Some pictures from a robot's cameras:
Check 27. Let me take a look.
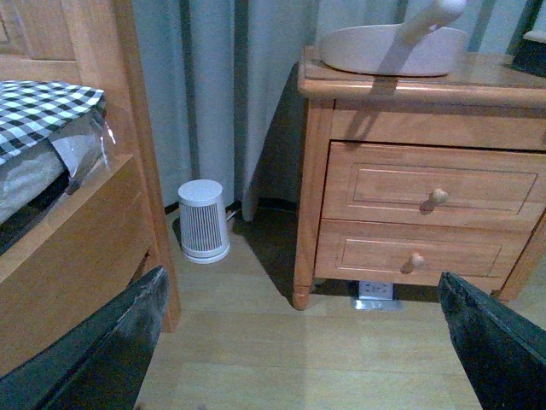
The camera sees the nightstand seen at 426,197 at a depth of 23.3 inches.
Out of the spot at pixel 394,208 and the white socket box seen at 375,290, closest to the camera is the spot at pixel 394,208.
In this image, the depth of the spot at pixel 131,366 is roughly 3.3 inches.
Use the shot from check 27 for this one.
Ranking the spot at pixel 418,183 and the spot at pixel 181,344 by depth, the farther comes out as the spot at pixel 181,344.
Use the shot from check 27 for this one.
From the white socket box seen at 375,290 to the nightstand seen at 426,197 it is 12.8 inches.
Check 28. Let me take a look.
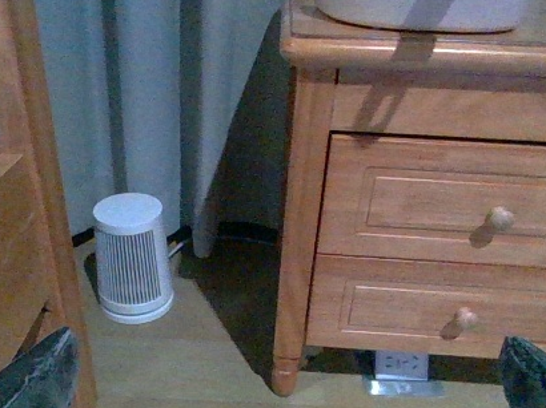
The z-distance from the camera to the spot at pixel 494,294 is 26.0 inches.
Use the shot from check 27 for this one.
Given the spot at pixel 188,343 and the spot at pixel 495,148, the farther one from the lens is the spot at pixel 188,343.
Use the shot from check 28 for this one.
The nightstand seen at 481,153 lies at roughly 22.4 inches from the camera.
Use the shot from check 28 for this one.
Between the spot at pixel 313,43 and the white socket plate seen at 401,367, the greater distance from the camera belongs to the white socket plate seen at 401,367.
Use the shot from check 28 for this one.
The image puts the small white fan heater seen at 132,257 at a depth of 33.4 inches.
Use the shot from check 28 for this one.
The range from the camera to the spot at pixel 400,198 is 23.5 inches.
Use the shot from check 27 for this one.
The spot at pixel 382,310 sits 30.8 inches from the camera.
